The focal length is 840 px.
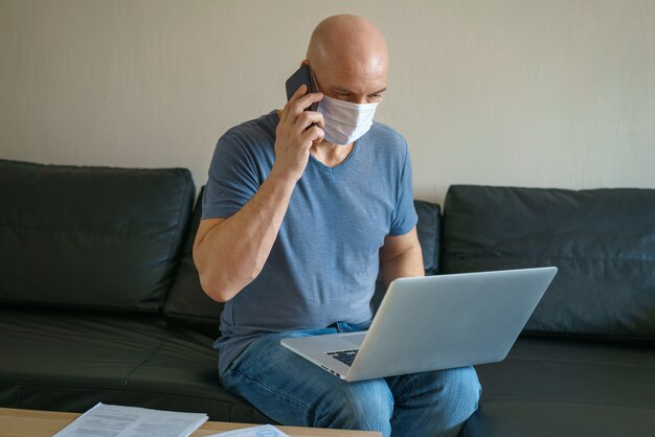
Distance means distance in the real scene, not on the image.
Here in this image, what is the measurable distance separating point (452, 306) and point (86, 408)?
0.84m

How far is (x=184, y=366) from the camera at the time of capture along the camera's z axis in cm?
191

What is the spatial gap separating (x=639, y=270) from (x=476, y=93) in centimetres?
71

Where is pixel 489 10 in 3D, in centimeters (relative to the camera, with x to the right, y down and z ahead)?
(48, -62, 250)

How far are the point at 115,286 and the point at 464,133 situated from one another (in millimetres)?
1126

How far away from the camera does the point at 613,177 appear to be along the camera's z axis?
2.52 m

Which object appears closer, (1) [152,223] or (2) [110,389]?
(2) [110,389]

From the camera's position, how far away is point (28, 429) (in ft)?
4.49

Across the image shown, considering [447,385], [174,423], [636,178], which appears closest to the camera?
[174,423]

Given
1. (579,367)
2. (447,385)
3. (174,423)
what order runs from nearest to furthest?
(174,423) < (447,385) < (579,367)

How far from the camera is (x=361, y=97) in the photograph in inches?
68.7

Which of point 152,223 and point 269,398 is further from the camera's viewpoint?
point 152,223

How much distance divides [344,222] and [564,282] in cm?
73

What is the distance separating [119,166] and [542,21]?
1.38m

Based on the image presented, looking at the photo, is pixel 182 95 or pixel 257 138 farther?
pixel 182 95

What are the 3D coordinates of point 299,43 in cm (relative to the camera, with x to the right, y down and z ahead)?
(-9, -54, 257)

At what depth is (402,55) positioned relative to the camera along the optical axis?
2539mm

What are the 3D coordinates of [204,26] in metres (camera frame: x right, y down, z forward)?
(-0.38, -0.60, 2.60)

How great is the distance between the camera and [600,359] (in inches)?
82.4

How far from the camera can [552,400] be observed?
177 cm

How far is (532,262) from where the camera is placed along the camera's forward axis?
88.7 inches

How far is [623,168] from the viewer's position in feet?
8.26

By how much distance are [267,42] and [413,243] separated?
0.92m
